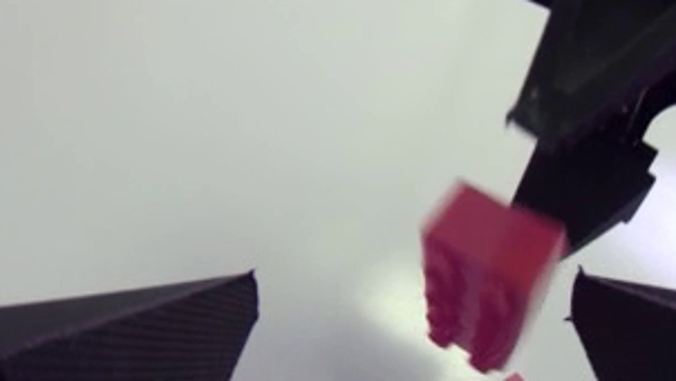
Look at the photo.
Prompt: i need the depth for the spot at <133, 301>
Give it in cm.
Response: About 7.6 centimeters.

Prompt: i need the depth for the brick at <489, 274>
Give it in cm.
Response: About 11.1 centimeters.

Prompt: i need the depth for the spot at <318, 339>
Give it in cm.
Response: About 29.4 centimeters.

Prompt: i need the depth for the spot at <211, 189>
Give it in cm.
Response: About 34.4 centimeters.

